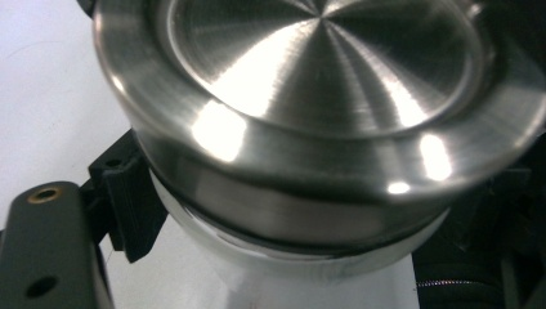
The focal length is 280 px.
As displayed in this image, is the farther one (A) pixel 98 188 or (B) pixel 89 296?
(A) pixel 98 188

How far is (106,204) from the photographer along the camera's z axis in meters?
0.075

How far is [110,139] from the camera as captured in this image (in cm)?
22.3

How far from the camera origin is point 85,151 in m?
0.214

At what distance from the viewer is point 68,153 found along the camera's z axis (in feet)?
0.691

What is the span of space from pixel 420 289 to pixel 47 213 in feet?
0.699

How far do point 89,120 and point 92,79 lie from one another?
5.2cm

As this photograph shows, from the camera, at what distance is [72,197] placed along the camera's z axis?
67 millimetres

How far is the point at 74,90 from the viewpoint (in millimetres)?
247

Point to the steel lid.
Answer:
[322,71]

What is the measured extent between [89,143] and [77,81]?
7.6 centimetres

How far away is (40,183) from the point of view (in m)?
0.194

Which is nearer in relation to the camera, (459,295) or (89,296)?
(89,296)

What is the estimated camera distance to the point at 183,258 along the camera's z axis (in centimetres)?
18.0

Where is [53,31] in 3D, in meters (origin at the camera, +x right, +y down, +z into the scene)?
(-0.228, -0.128, 0.288)

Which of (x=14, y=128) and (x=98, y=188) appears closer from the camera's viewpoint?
(x=98, y=188)

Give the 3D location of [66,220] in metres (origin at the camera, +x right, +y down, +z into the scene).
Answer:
(-0.045, 0.014, 0.060)

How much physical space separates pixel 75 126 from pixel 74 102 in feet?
0.096
